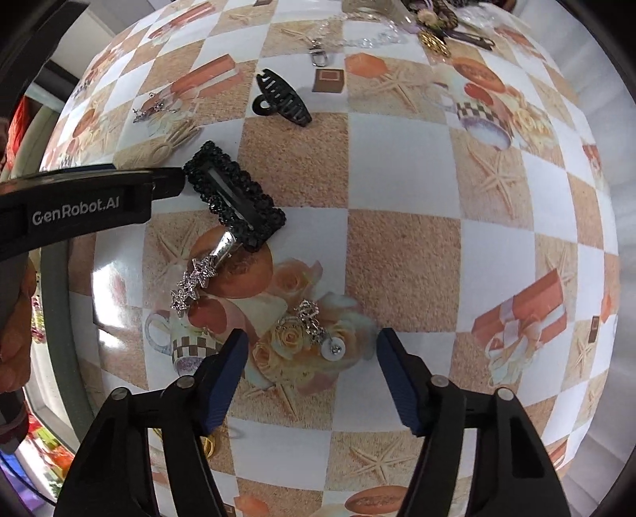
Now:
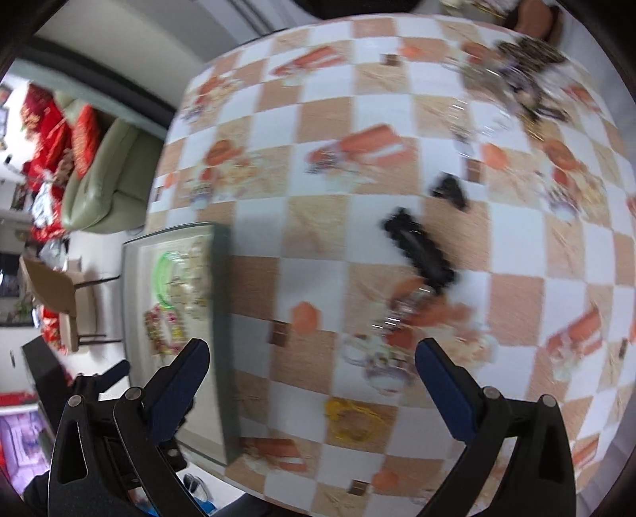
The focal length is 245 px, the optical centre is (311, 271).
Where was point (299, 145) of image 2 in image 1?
[139, 97]
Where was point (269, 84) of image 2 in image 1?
[141, 47]
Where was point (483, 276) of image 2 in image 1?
[336, 215]
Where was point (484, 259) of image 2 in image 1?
[337, 188]
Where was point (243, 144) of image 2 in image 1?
[100, 110]
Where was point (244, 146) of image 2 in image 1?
[100, 111]
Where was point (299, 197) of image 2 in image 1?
[123, 150]
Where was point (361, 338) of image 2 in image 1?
[164, 316]
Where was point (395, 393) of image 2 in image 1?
hidden
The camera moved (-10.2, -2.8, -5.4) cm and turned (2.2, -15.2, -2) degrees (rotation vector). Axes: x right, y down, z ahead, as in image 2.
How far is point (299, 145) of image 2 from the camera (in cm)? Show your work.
In image 1: (139, 97)
Lens distortion: too large to triangulate
Depth: about 24.4 cm
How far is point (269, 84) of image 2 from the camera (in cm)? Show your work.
In image 1: (141, 47)
Lens distortion: too large to triangulate
Depth: about 26.6 cm
